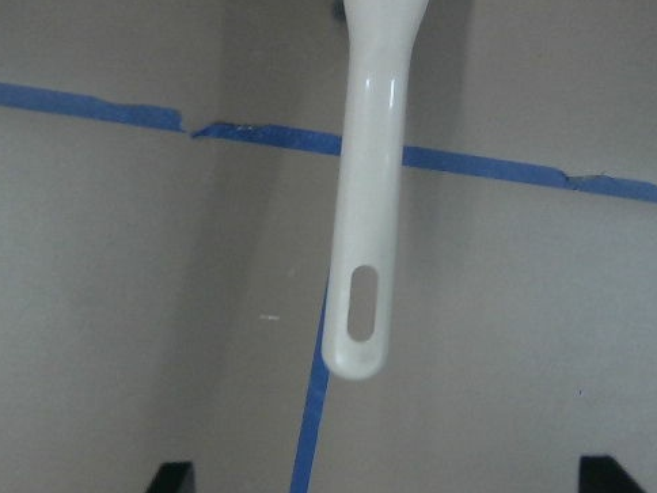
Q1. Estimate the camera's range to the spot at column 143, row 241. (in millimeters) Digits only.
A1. 301

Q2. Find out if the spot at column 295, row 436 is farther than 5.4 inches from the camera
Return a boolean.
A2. True

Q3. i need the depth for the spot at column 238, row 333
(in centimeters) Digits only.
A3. 31.9

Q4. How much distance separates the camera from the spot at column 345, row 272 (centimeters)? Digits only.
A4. 23.1

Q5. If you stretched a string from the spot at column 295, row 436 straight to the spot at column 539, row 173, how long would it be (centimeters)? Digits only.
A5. 18.8

